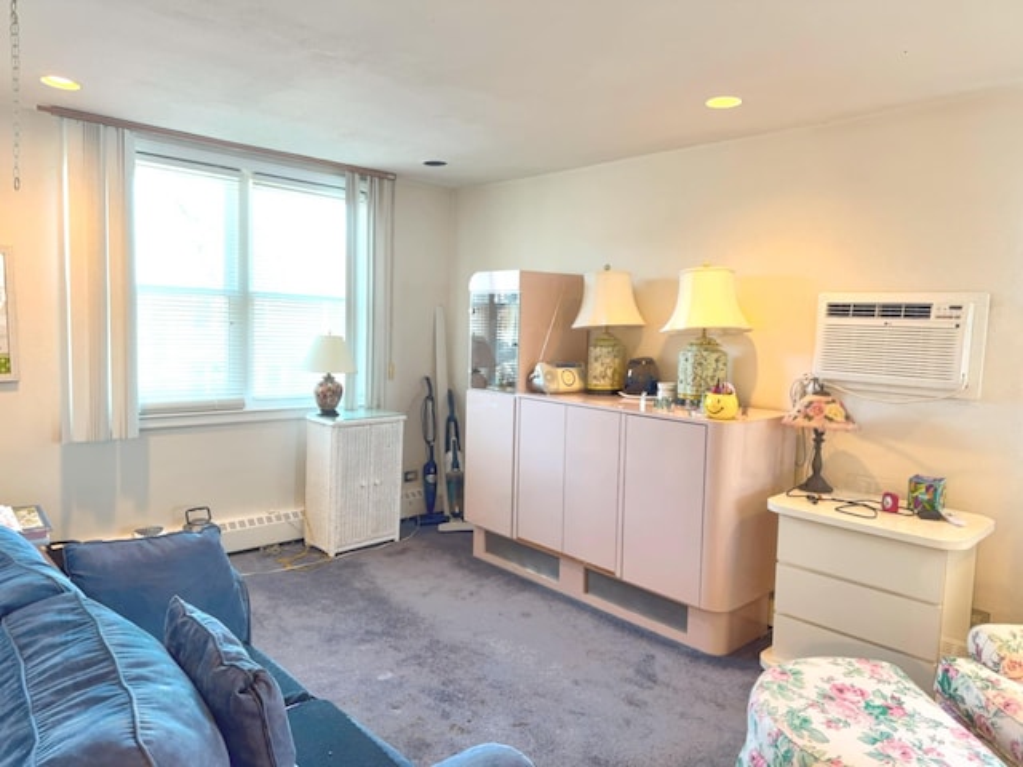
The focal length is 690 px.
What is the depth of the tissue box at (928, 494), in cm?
268.9
